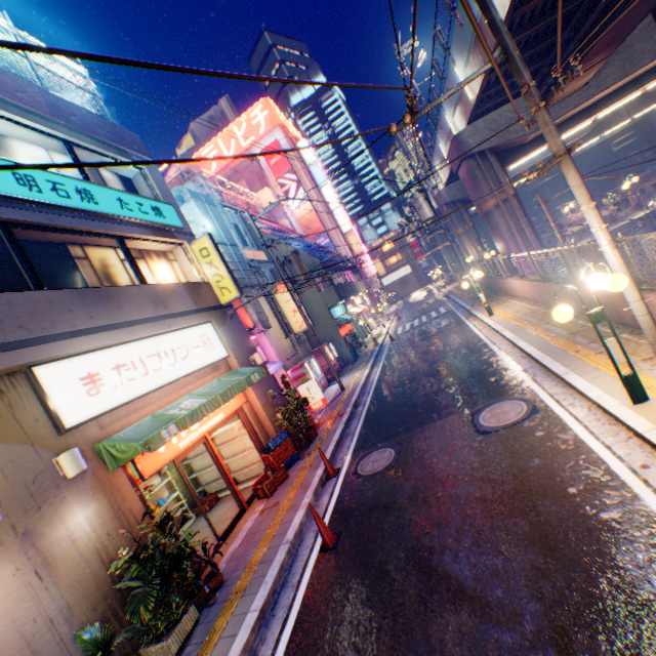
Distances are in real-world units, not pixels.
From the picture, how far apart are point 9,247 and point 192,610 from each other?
8.08 m

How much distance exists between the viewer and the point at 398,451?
8250 mm

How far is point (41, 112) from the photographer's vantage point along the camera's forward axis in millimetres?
8570

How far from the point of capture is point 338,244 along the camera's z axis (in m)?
43.8

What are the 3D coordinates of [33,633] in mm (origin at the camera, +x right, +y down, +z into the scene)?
(-4075, 4230, 4535)

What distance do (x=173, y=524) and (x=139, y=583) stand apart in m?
1.27

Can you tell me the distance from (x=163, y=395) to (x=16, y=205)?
5129 mm

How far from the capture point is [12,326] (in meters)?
5.78

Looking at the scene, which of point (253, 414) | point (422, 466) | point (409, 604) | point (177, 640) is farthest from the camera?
point (253, 414)

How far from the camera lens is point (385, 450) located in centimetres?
863

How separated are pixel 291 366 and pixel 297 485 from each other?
9.98 metres

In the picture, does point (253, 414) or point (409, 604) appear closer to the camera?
point (409, 604)

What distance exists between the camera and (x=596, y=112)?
17844 millimetres

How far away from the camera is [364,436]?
1025 centimetres

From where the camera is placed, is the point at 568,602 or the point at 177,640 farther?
the point at 177,640

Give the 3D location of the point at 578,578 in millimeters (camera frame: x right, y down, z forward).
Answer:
(2737, 2737, 3582)

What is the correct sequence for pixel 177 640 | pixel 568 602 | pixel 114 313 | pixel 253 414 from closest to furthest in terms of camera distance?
pixel 568 602
pixel 177 640
pixel 114 313
pixel 253 414

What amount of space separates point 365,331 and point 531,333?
23127mm

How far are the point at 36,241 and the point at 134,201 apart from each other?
3278mm

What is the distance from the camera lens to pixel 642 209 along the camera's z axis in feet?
67.3

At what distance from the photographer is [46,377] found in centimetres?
598

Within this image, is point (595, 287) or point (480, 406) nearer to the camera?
point (595, 287)

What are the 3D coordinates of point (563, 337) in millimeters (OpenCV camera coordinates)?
(6528, 270, 9102)
